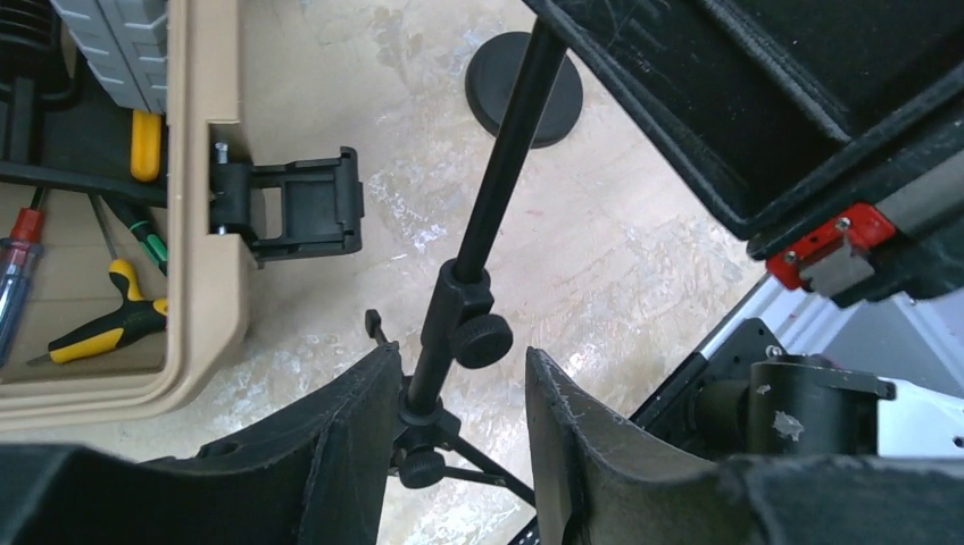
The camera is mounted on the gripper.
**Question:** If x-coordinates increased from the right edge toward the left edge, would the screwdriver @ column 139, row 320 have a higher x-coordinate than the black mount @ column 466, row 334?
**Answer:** yes

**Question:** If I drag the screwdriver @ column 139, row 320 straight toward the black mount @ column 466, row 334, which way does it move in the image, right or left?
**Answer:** right

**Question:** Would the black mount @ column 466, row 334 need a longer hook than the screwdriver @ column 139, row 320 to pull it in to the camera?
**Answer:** no

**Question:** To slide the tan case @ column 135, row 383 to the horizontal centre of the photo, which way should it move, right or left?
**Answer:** right

